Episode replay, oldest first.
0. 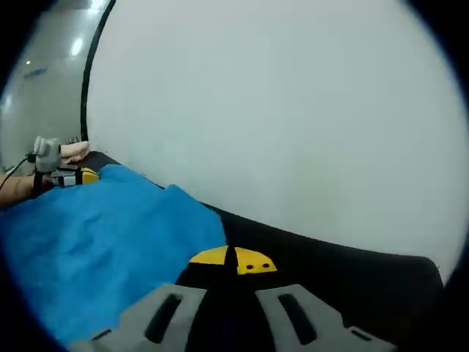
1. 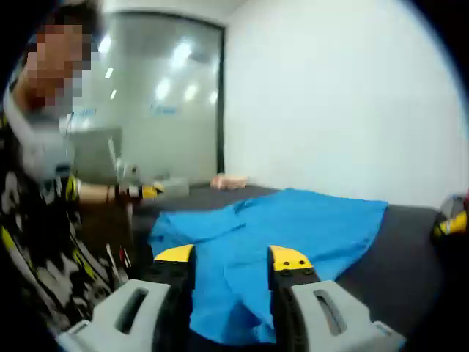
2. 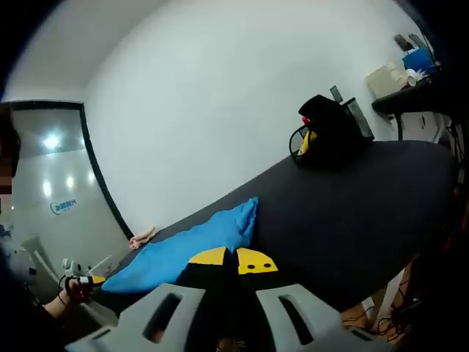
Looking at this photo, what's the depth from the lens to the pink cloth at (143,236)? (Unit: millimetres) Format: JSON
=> {"result_mm": 761}
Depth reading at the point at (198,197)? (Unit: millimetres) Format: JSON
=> {"result_mm": 840}
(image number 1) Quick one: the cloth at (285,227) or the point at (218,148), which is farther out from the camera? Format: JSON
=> {"result": "point at (218,148)"}
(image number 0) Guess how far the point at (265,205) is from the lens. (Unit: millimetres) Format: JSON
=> {"result_mm": 199}
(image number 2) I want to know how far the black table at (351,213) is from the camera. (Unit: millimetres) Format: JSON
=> {"result_mm": 125}
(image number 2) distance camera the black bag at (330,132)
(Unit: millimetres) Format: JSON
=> {"result_mm": 251}
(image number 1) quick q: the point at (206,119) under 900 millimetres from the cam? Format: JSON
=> {"result": false}
